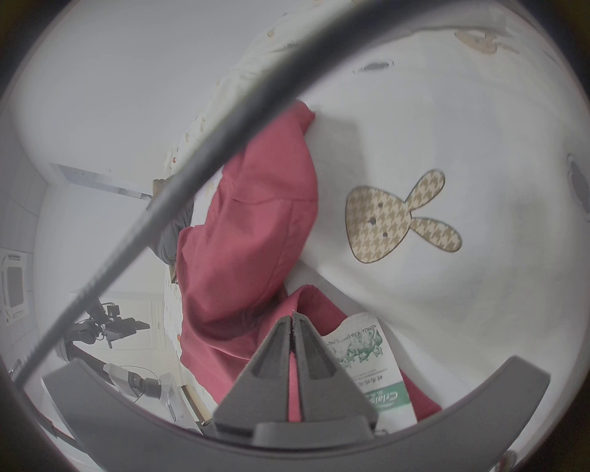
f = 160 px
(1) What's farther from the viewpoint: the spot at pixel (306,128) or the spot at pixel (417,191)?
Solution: spot at pixel (306,128)
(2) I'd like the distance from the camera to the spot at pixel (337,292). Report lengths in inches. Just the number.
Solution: 4.8
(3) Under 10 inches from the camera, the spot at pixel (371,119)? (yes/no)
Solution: yes
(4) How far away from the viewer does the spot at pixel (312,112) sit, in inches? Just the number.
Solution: 6.6
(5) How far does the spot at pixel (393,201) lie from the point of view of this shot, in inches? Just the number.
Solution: 4.0
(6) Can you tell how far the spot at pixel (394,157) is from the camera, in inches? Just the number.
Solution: 4.0
